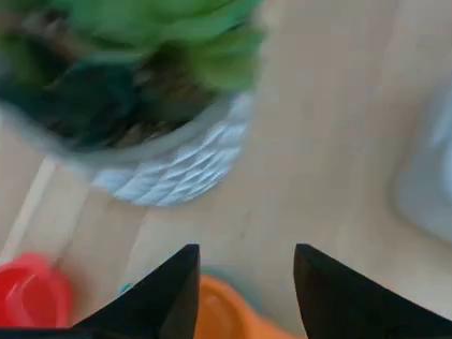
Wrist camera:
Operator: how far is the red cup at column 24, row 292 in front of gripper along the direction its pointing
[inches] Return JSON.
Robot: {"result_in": 4.5}
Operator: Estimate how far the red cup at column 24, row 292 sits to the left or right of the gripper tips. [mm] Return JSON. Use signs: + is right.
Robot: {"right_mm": -147}
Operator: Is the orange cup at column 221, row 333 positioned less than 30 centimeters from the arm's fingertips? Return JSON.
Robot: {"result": true}
